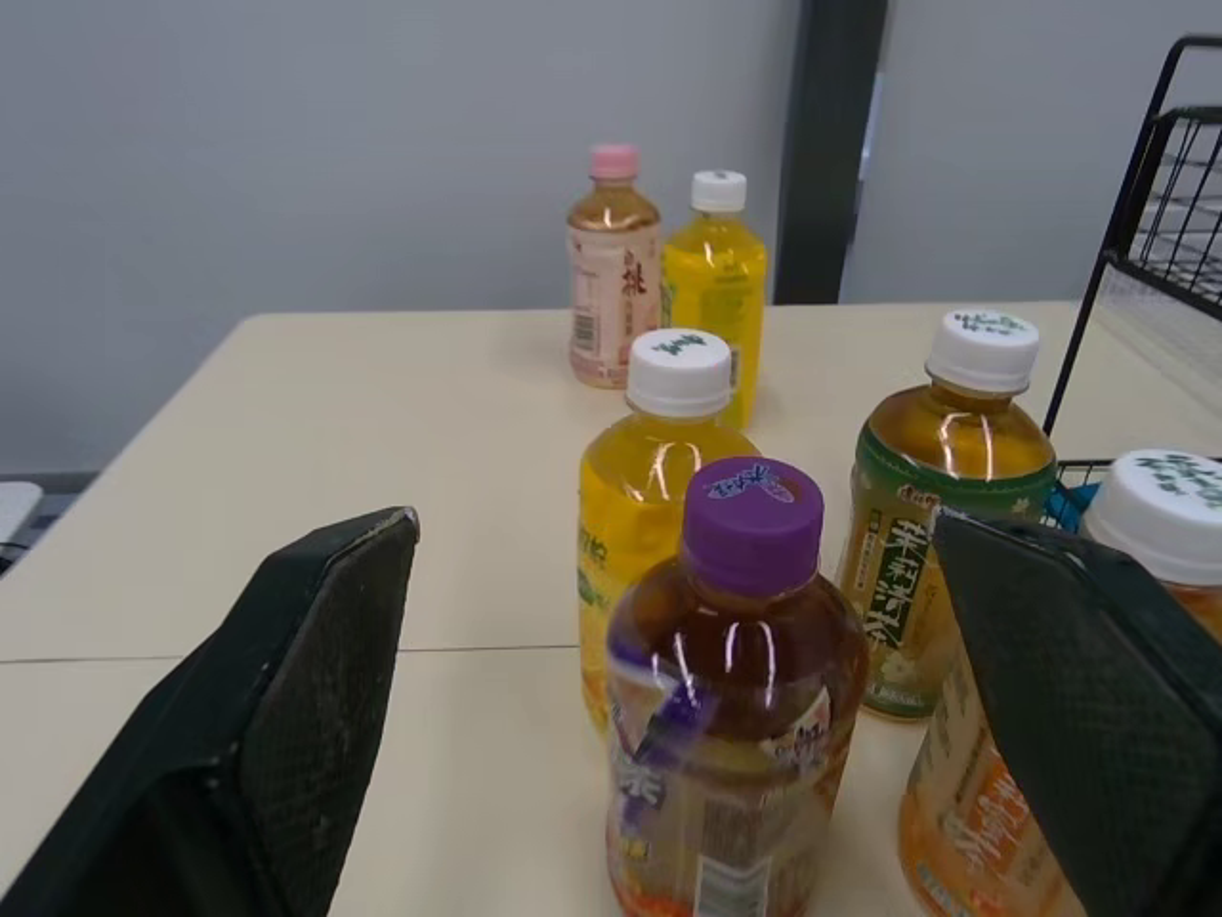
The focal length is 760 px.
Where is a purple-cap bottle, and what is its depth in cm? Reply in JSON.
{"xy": [736, 728], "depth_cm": 15.8}
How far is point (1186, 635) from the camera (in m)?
0.064
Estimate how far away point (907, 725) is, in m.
0.283
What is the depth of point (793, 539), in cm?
14.9
